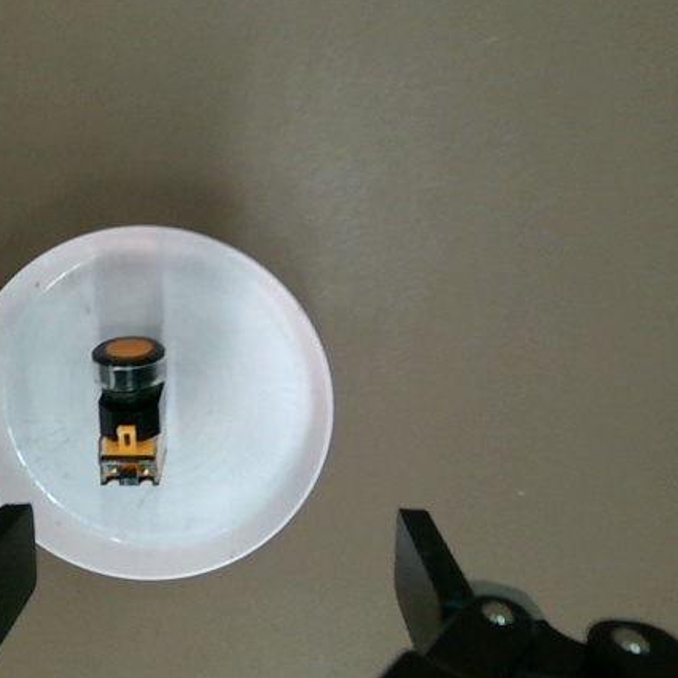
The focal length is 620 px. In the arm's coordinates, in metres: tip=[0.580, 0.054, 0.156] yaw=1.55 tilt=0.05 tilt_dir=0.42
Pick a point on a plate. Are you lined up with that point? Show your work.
Plate: at (244, 392)
Where the gripper would land: (230, 366)
Error right in the image ≈ 0.006 m
Error up in the image ≈ -0.015 m
Image right, in the arm's axes = (cos(yaw), sin(yaw)) = (cos(1.55), sin(1.55)) = (0.021, 1.000)
Image up, in the arm's axes = (-sin(yaw), cos(yaw)) = (-1.000, 0.021)
Move = error right * image right + error up * image up = 0.006 * (0.021, 1.000) + (-0.015) * (-1.000, 0.021) = (0.015, 0.006) m
New position = tip + move = (0.580, 0.054) + (0.015, 0.006) = (0.595, 0.060) m
Distance to move = sqrt(0.015^2 + 0.006^2) = 0.016 m
Lined up (within 0.02 m)? 0.016 < 0.02, so yes
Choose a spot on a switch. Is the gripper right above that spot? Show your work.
Switch: at (128, 392)
Where the gripper would land: (230, 366)
Error right in the image ≈ -0.048 m
Error up in the image ≈ -0.003 m
Image right, in the arm's axes = (cos(yaw), sin(yaw)) = (cos(1.55), sin(1.55)) = (0.021, 1.000)
Image up, in the arm's axes = (-sin(yaw), cos(yaw)) = (-1.000, 0.021)
Move = error right * image right + error up * image up = -0.048 * (0.021, 1.000) + (-0.003) * (-1.000, 0.021) = (0.002, -0.048) m
New position = tip + move = (0.580, 0.054) + (0.002, -0.048) = (0.582, 0.006) m
Distance to move = sqrt(0.002^2 + (-0.048)^2) = 0.048 m
Lined up (within 0.02 m)? 0.048 >= 0.02, so no
